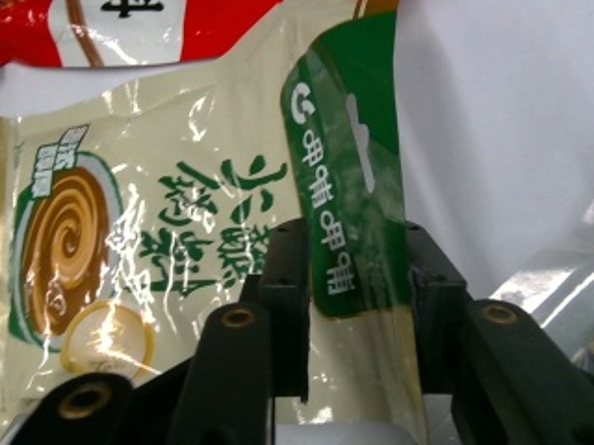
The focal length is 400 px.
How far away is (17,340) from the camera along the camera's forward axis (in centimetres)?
13.7

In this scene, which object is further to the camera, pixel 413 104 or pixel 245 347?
pixel 413 104

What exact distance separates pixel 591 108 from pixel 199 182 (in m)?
0.127

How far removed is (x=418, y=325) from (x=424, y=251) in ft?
0.051

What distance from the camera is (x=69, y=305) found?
13.3 centimetres

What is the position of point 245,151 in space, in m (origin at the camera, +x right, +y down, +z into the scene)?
(-0.018, -0.025, 0.143)

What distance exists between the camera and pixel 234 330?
65mm

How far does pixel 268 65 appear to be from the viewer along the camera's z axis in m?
0.147

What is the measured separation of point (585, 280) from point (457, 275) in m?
0.053

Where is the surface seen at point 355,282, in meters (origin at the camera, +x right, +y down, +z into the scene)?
(0.013, 0.013, 0.087)

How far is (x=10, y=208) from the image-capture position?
0.518 ft

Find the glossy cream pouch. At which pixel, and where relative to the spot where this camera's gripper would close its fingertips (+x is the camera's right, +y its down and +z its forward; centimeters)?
[197,230], offset (-4.6, -0.4, 2.4)

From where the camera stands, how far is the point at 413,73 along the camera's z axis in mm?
137

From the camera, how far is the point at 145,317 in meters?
0.128

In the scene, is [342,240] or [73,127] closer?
[342,240]

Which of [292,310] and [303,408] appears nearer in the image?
[292,310]

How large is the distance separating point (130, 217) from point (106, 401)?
0.305 feet

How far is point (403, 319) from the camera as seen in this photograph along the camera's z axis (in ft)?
0.249
